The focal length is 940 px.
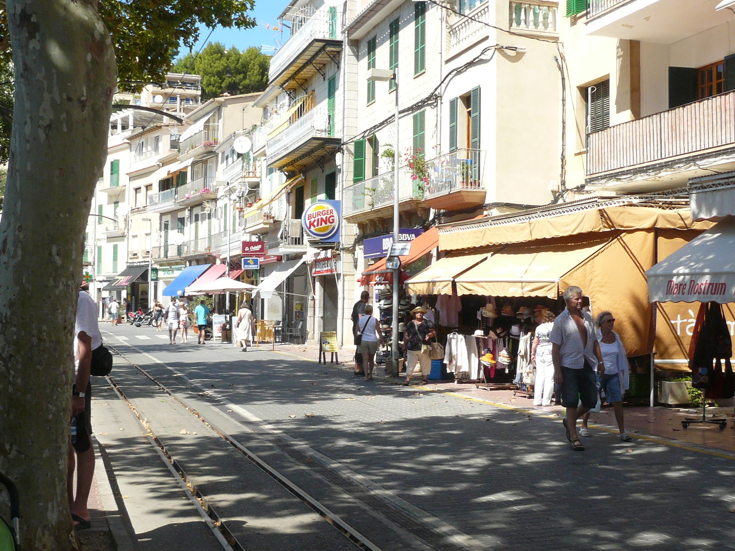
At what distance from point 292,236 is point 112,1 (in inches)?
1066

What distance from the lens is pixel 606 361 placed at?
1151cm

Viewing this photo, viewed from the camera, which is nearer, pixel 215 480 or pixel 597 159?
pixel 215 480

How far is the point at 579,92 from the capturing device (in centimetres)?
2235

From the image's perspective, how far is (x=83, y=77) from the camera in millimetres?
5286

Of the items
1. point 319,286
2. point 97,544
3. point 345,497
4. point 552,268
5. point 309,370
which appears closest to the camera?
point 97,544

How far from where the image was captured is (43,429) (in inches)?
204

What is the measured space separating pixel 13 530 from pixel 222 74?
231 feet

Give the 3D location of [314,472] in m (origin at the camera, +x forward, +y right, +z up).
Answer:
(9.43, -0.53, -1.98)

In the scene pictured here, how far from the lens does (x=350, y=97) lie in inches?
1321

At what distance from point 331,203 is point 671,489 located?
25.9 meters

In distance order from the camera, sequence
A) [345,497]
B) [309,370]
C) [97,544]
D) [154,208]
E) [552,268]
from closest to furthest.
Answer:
[97,544] → [345,497] → [552,268] → [309,370] → [154,208]

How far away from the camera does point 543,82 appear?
23.0 meters

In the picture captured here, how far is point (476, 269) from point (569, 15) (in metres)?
7.49

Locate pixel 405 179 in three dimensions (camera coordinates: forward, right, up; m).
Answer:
(27.44, 1.12, 2.81)

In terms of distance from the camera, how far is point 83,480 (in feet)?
21.2

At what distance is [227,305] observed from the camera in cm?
4644

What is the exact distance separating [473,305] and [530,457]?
11.4 metres

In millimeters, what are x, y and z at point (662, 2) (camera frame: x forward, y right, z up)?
(17759, 5601, 5188)

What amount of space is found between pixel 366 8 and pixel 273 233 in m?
16.7

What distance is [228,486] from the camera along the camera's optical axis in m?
8.62

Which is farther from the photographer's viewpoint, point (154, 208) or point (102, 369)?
point (154, 208)

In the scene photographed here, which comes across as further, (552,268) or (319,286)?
(319,286)
